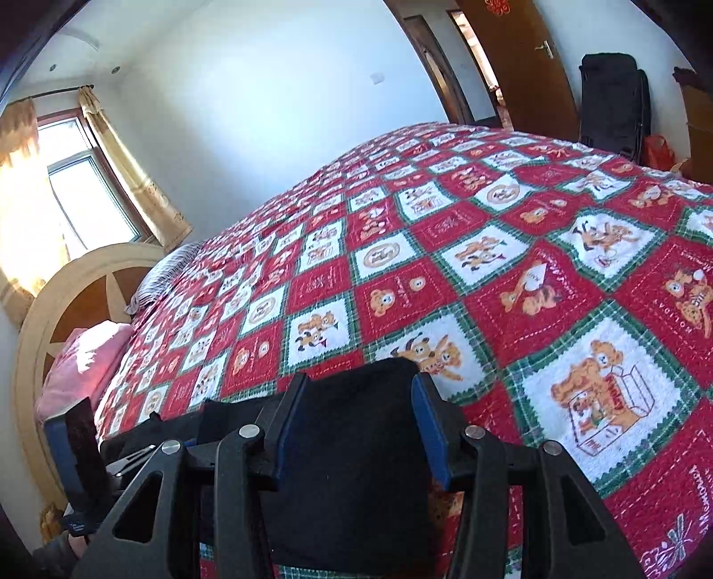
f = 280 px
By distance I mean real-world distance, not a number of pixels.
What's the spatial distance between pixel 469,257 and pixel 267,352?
About 24.6 cm.

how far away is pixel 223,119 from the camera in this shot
About 171.2 cm.

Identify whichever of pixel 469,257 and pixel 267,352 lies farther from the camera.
Pixel 267,352.

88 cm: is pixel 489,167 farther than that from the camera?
No.

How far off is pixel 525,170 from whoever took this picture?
About 32.9 cm.

